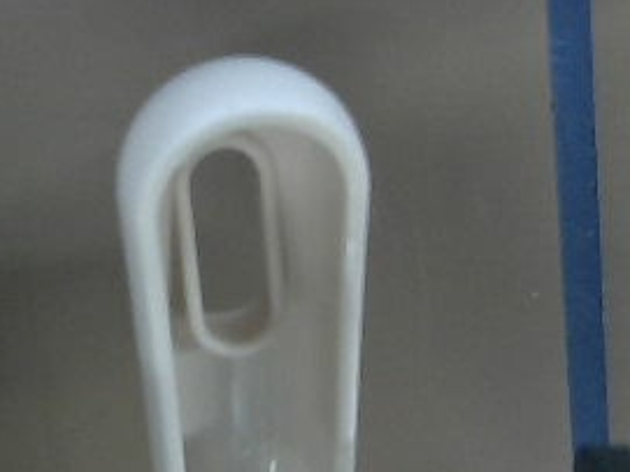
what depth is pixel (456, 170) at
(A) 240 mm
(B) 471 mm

A

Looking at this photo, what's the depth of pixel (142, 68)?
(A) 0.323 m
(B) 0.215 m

B

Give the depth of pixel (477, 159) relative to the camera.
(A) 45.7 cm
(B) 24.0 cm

B

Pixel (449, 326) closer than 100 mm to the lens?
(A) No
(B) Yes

A

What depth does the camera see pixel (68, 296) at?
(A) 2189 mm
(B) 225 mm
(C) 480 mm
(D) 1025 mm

B

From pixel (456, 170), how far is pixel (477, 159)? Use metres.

0.005 m.

